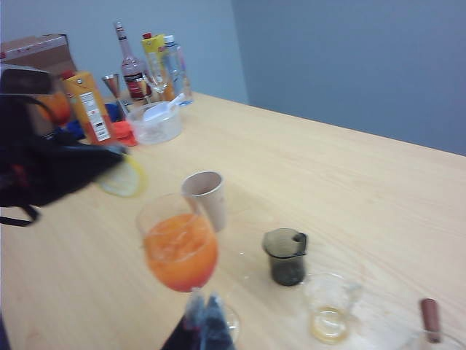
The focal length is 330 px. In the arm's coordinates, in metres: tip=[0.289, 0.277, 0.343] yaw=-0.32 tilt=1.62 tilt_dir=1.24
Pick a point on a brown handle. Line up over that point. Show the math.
Brown handle: pixel (429, 308)
Spot straight below the gripper: below the picture
Error right in the picture ≈ 0.181 m
Error up in the picture ≈ 0.184 m
Picture right, in the arm's axes = (cos(yaw), sin(yaw)) = (cos(-0.32), sin(-0.32)) = (0.949, -0.315)
Picture up, in the arm's axes = (-sin(yaw), cos(yaw)) = (0.315, 0.949)
Move = error right × picture right + error up × picture up = 0.181 × (0.949, -0.315) + 0.184 × (0.315, 0.949) = (0.230, 0.118) m
New position = tip + move = (0.289, 0.277) + (0.230, 0.118) = (0.519, 0.395) m
Distance to move = √(0.230² + 0.118²) = 0.259 m
Lined up already (within 0.02 m)? 0.259 ≥ 0.02, so no
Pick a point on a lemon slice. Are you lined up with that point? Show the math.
Lemon slice: pixel (125, 180)
Spot straight below the gripper: below the picture
Error right in the picture ≈ -0.108 m
Error up in the picture ≈ 0.200 m
Picture right, in the arm's axes = (cos(yaw), sin(yaw)) = (cos(-0.32), sin(-0.32)) = (0.949, -0.315)
Picture up, in the arm's axes = (-sin(yaw), cos(yaw)) = (0.315, 0.949)
Move = error right × picture right + error up × picture up = -0.108 × (0.949, -0.315) + 0.200 × (0.315, 0.949) = (-0.039, 0.224) m
New position = tip + move = (0.289, 0.277) + (-0.039, 0.224) = (0.250, 0.501) m
Distance to move = √((-0.039)² + 0.224²) = 0.227 m
Lined up (within 0.02 m)? 0.227 ≥ 0.02, so no
